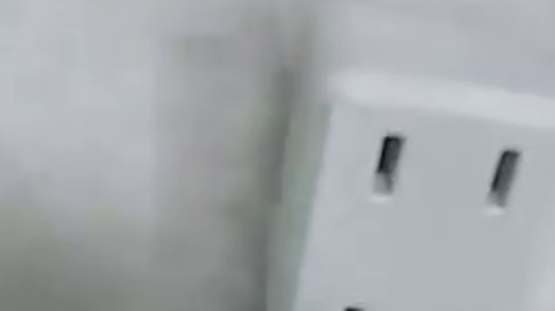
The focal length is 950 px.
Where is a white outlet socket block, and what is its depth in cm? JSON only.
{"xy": [436, 129], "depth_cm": 9.6}
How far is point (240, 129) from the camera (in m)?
0.107
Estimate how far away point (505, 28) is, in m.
0.102
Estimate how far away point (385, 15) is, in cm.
10.1
